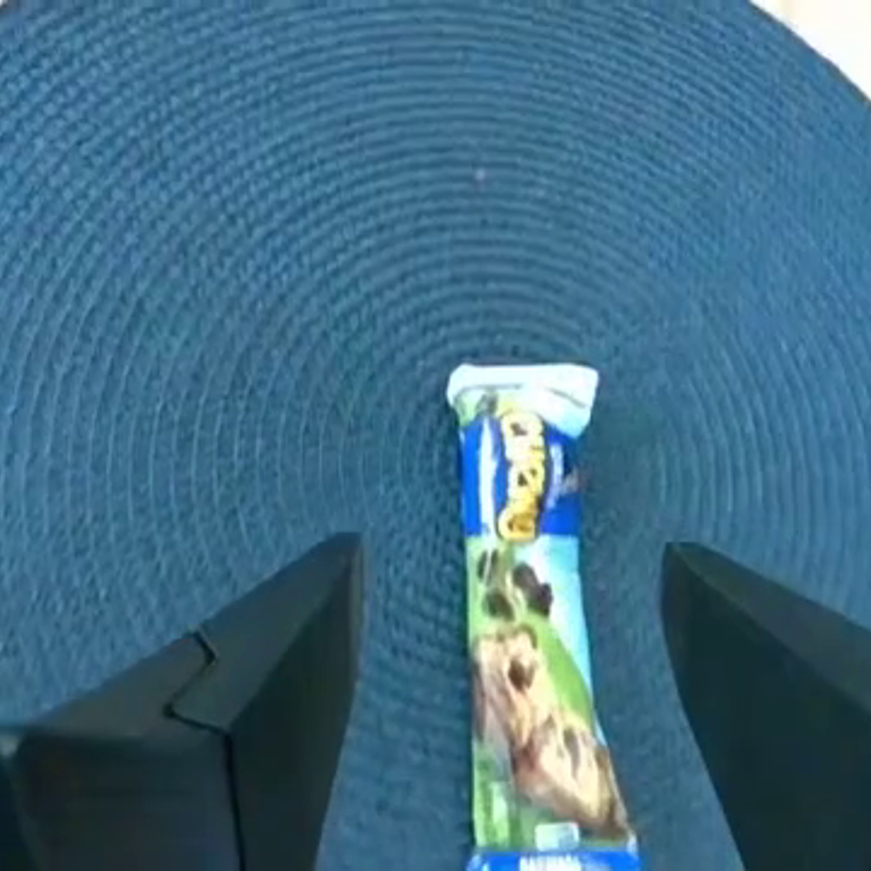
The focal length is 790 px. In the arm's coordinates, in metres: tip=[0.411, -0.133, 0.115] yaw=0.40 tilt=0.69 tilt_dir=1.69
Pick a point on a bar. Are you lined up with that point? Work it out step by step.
Bar: at (531, 635)
Spot straight below the gripper: (414, 631)
Error right in the picture ≈ 0.027 m
Error up in the picture ≈ -0.001 m
Picture right, in the arm's axes = (cos(yaw), sin(yaw)) = (cos(0.40), sin(0.40)) = (0.921, 0.389)
Picture up, in the arm's axes = (-sin(yaw), cos(yaw)) = (-0.389, 0.921)
Move = error right * picture right + error up * picture up = 0.027 * (0.921, 0.389) + (-0.001) * (-0.389, 0.921) = (0.025, 0.010) m
Target = tip + move = (0.411, -0.133) + (0.025, 0.010) = (0.436, -0.123) m
Length of the move = sqrt(0.025^2 + 0.010^2) = 0.027 m
Lined up (within 0.02 m)? 0.027 >= 0.02, so no
